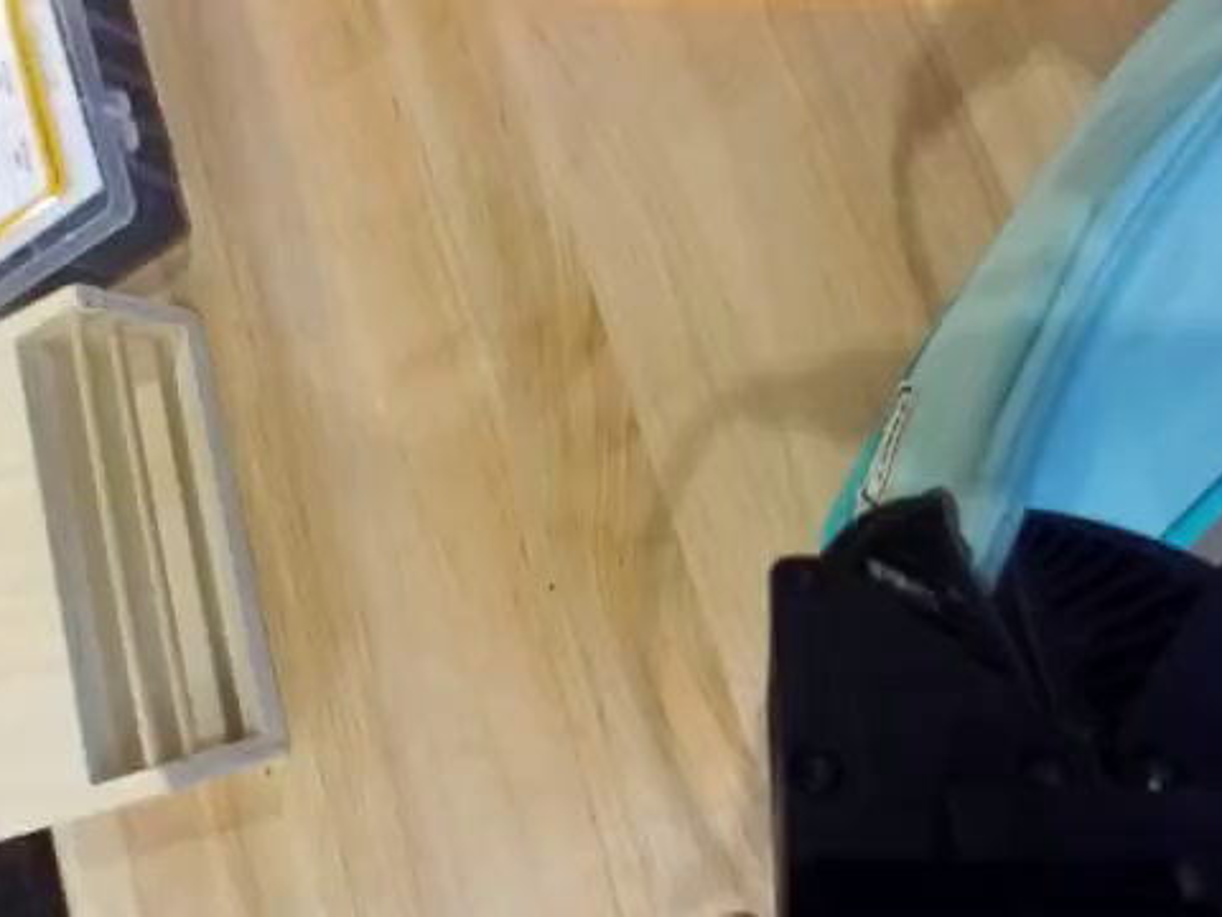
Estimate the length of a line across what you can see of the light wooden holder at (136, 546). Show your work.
True span ~ 18.5 cm
Edge pixels: (18, 315), (121, 806)
Span in pixels = sqrt((121 - 18)**2 + (806 - 315)**2) = 502 px
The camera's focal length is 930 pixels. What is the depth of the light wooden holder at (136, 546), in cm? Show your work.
Depth = focal length * true span / span in pixels = 930 * 18.5 / 502 = 34.3 cm
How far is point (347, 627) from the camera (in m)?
0.35
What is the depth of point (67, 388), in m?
0.35
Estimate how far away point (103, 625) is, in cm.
33.4
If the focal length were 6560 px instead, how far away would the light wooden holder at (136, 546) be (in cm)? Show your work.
Depth = focal length * true span / span in pixels = 6560 * 18.5 / 502 = 241.8 cm
